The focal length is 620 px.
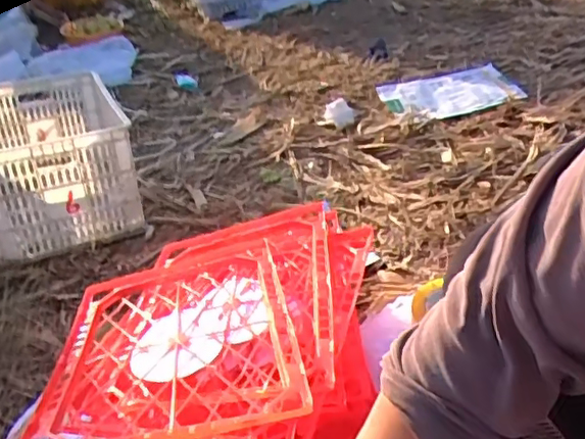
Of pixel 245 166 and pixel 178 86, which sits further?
pixel 178 86

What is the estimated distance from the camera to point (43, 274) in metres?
1.273

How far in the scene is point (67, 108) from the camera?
58.93 inches

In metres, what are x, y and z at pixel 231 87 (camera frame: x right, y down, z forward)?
(-0.182, -0.394, 1.858)

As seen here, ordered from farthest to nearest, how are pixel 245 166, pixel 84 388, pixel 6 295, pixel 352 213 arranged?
pixel 245 166, pixel 352 213, pixel 6 295, pixel 84 388

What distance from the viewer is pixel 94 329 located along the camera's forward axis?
0.855m

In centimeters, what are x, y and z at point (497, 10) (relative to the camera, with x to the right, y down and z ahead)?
(73.8, -75.1, 220.0)

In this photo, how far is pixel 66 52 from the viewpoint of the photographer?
196.8 centimetres

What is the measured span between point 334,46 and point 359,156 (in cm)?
66.4

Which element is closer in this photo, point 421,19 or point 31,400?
point 31,400

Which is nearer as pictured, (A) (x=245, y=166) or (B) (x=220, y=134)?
(A) (x=245, y=166)

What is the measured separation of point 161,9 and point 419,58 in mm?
1029

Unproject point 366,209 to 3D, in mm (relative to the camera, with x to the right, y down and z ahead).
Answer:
(164, -22, 1373)

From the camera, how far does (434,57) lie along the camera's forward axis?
191.3 centimetres

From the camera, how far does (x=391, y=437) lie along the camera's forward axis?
1.441 ft

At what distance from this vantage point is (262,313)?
82.0 centimetres

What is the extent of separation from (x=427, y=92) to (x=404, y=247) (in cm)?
68.6

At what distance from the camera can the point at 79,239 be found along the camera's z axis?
51.92 inches

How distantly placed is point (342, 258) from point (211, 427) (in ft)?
1.233

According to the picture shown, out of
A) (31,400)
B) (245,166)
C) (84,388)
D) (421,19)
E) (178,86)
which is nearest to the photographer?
(84,388)

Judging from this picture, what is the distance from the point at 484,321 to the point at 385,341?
0.606 metres

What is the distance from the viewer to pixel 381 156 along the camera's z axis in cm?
151.5

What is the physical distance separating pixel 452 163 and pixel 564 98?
42.7cm
